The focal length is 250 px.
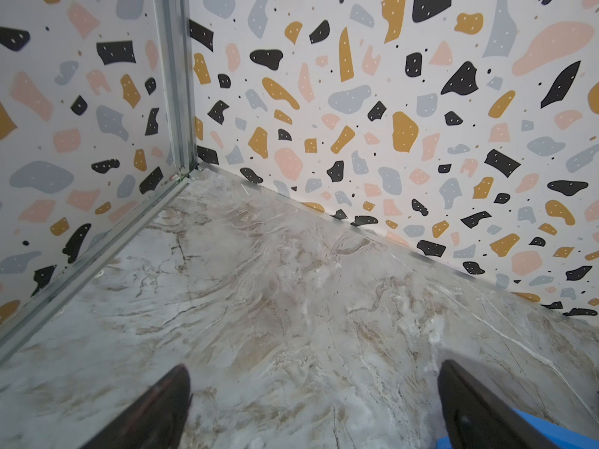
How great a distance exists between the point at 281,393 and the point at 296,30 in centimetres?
43.6

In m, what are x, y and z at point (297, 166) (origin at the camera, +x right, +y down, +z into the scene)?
(-0.003, -0.102, 0.485)

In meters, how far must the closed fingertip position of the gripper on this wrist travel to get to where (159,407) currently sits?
0.049

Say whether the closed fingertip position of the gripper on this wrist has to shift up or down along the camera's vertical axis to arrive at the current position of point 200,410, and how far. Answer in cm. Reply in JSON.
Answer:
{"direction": "down", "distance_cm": 12.4}

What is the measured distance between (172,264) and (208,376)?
15.0 cm

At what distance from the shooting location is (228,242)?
40.2 cm

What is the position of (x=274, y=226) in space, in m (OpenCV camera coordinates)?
(-0.043, 0.005, 0.447)

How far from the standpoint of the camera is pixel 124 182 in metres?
0.418

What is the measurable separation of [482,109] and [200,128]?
1.539 feet

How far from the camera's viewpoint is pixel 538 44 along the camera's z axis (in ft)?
0.957

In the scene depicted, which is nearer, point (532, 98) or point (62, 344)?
point (62, 344)

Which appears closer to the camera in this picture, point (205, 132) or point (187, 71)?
point (187, 71)

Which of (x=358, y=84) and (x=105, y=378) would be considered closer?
(x=105, y=378)

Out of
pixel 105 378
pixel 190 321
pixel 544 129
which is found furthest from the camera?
pixel 544 129

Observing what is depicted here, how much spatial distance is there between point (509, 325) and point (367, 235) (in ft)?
0.969

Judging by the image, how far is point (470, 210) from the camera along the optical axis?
439 millimetres

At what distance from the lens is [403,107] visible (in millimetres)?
374

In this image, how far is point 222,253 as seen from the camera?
38.5 centimetres

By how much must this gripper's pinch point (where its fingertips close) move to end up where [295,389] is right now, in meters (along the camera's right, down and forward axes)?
(-0.008, 0.126, 0.196)

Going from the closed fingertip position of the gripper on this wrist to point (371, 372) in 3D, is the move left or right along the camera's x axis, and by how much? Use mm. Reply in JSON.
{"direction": "right", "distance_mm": 91}

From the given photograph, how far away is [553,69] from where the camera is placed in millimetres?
300

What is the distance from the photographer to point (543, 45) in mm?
291

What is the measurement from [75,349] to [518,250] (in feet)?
2.249

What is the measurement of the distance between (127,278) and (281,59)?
0.353 m

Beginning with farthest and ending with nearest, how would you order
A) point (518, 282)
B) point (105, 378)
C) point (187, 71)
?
point (518, 282) > point (187, 71) > point (105, 378)

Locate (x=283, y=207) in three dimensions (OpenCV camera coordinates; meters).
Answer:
(-0.029, -0.028, 0.484)

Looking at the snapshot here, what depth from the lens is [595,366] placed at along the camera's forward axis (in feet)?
1.354
